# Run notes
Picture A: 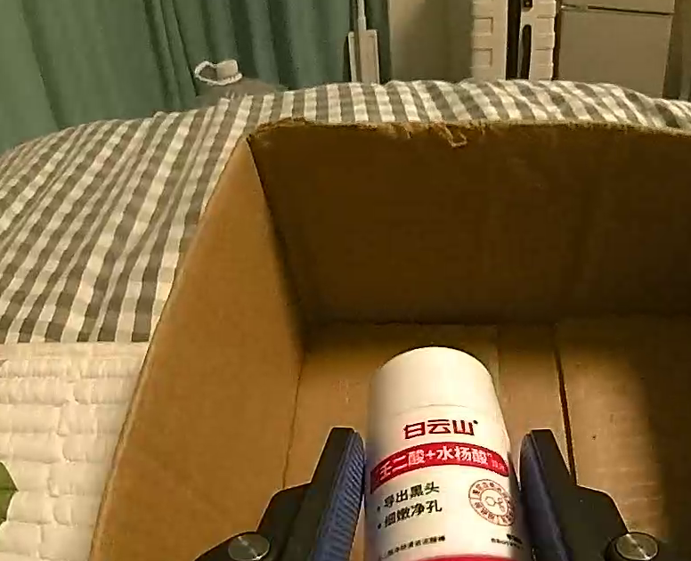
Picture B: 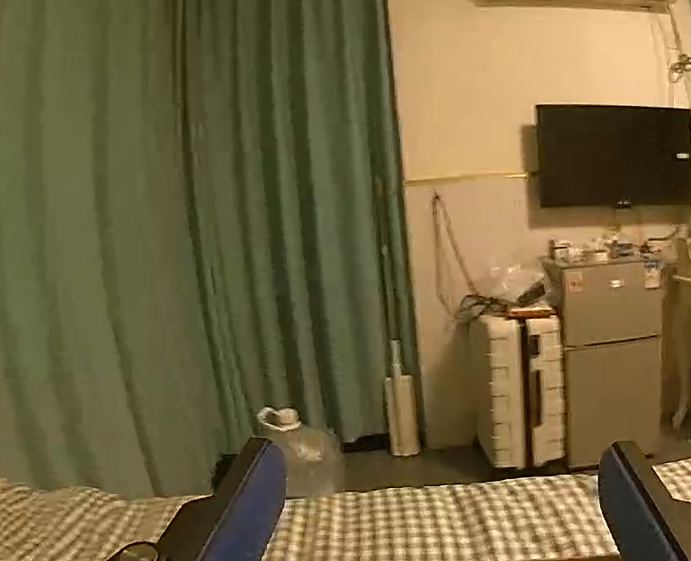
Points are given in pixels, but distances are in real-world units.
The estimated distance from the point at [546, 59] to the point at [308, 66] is 97.8 cm.
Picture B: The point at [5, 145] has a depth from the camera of 109.0 cm.
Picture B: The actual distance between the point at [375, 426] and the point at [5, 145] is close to 178.9 cm.
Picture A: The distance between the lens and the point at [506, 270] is 21.0 cm.
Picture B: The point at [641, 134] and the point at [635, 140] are 3.8 cm apart.
